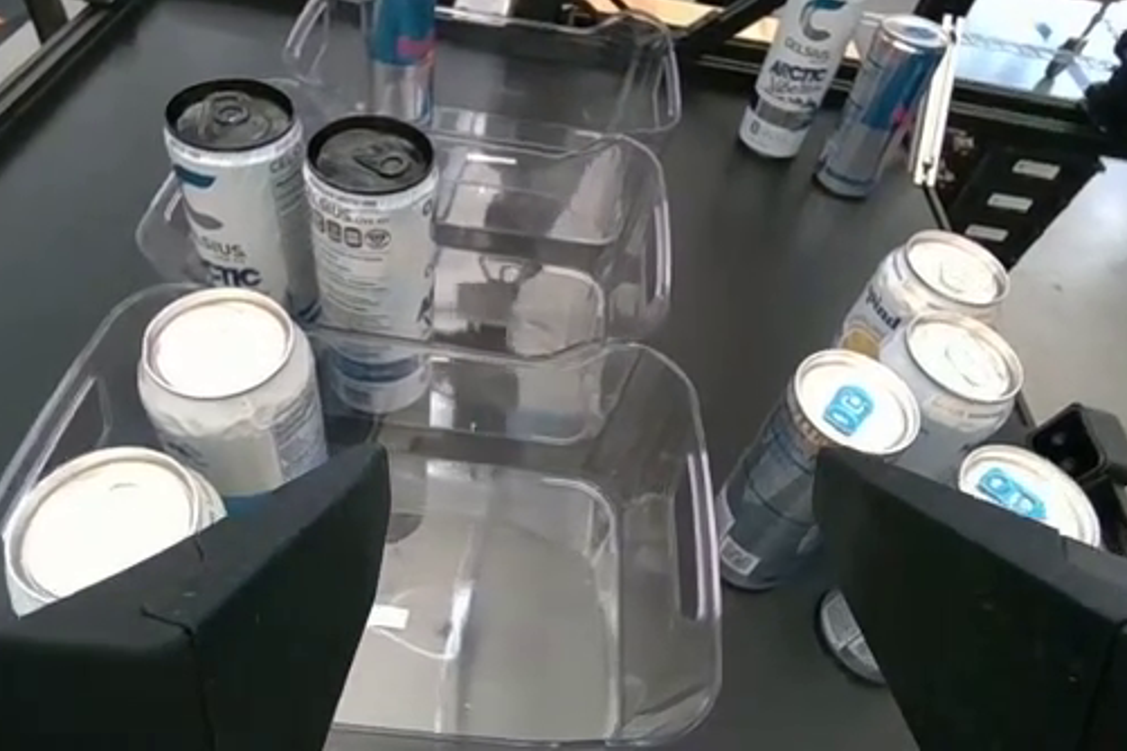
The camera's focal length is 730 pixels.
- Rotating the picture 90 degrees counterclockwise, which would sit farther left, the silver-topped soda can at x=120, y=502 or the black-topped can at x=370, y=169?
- The black-topped can.
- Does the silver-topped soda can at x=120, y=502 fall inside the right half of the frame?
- No.
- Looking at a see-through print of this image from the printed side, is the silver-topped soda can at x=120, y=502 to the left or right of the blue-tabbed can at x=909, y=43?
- Left.
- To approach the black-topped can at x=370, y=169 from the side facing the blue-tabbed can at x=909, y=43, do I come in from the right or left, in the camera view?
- Right.
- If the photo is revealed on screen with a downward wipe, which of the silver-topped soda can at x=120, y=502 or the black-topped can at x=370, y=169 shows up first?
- The black-topped can.
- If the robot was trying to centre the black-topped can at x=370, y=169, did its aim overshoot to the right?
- Yes.
